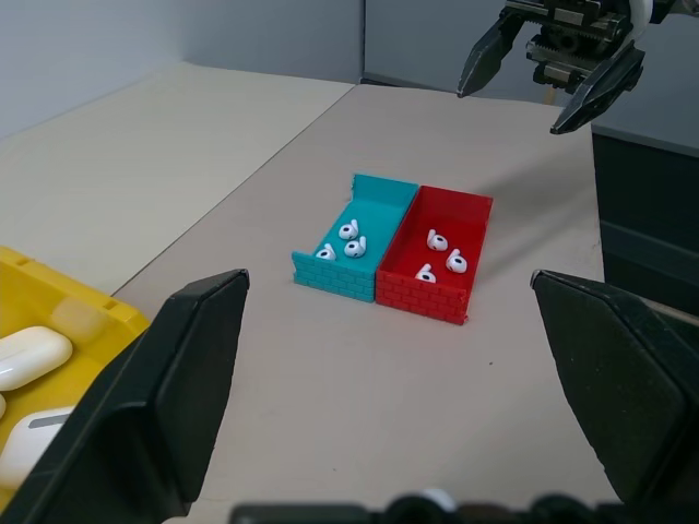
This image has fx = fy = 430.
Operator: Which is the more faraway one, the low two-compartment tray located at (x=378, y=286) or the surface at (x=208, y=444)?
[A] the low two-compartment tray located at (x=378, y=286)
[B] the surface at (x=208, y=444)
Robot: A
